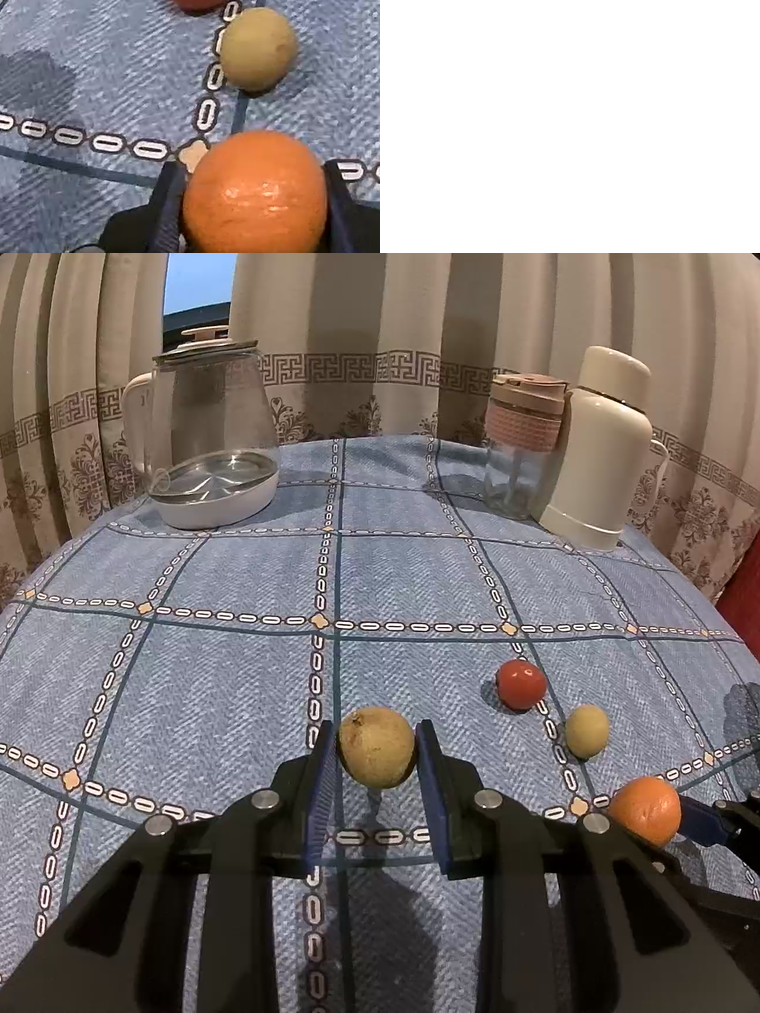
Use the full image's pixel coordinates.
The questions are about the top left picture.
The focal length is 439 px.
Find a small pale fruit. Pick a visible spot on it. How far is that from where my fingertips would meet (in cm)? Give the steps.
Where the fingertips would meet: at (249, 186), depth ≈ 12.9 cm
Small pale fruit: at (257, 50), depth ≈ 13.9 cm
Forward = object depth - fingertip depth = 13.9 - 12.9 = 1.0 cm
Right of the fingertips ≈ 0.2 cm
Down from the fingertips ≈ -4.1 cm
Total distance = √(forward² + right² + down²) = √(1.0² + 0.2² + (-4.1)²) = 4.2 cm
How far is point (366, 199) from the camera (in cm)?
12.4
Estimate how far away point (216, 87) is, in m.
0.154
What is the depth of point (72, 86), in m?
0.158
